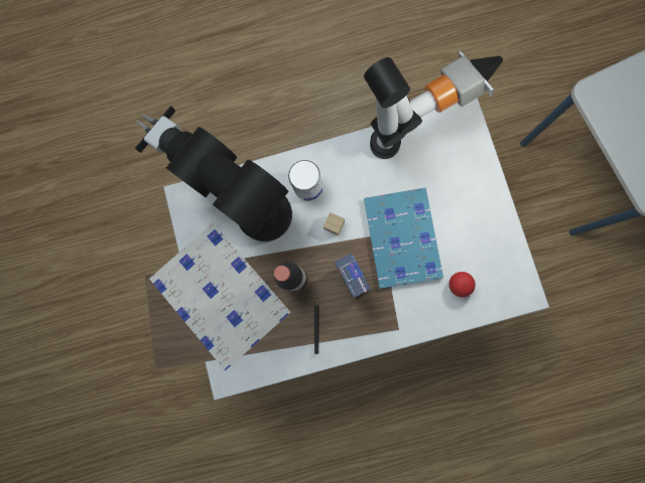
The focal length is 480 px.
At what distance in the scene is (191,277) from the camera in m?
1.18

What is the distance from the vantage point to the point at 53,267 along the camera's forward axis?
1.87 meters

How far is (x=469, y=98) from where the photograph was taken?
1036mm

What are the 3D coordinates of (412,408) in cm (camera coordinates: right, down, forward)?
(32.6, 60.3, 172.2)

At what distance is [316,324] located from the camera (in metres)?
1.14

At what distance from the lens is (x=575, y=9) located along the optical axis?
1.87 m

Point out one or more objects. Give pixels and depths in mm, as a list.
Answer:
- box (352, 276): 970 mm
- bottle (290, 277): 965 mm
- block (334, 223): 1136 mm

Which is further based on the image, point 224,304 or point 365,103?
point 365,103

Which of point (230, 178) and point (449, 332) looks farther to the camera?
point (449, 332)

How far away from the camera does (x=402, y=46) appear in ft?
6.23

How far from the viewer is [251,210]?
0.89 metres

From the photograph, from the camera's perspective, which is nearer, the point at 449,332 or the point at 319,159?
the point at 449,332

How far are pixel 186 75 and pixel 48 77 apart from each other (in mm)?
584

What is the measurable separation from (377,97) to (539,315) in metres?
1.26

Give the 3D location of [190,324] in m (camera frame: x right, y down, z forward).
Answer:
(-0.321, 0.203, 1.163)

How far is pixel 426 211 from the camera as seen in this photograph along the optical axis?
1.15 metres

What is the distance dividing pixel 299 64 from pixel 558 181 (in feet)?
3.61

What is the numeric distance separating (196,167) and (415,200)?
51.8cm
